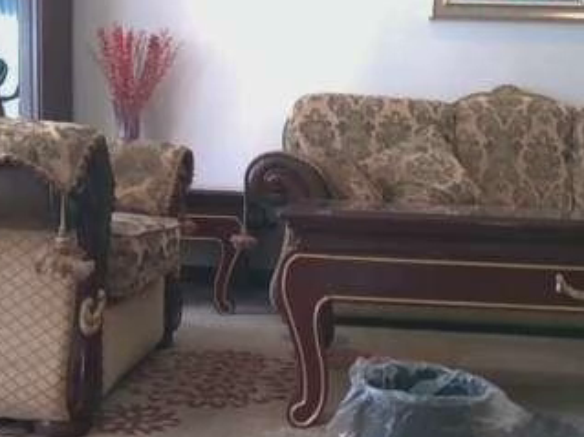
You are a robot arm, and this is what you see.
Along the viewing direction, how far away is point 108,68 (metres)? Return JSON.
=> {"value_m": 3.42}
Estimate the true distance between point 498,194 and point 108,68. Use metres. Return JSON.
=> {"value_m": 1.87}
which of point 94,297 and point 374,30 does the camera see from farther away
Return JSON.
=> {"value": "point 374,30"}
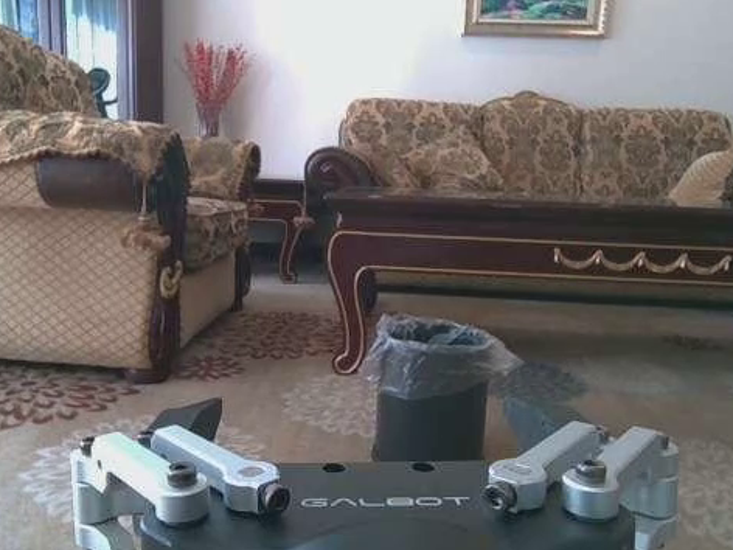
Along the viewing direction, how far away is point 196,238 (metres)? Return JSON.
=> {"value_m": 1.67}
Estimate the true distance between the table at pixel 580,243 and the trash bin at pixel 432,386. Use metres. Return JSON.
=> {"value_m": 0.73}
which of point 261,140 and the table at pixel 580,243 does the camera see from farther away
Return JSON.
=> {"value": "point 261,140"}
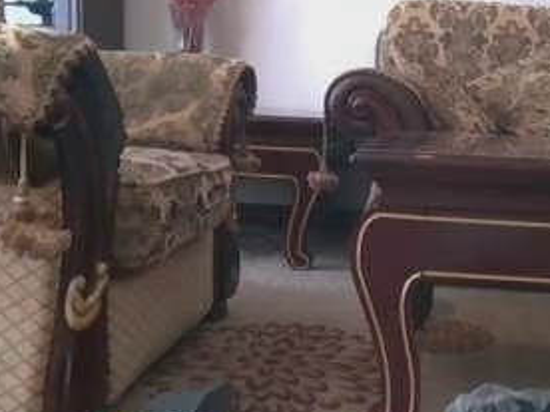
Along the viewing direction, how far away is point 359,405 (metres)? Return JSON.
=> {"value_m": 1.47}
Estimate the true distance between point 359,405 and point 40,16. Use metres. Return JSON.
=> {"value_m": 2.16}
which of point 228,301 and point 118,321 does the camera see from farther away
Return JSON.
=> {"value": "point 228,301"}
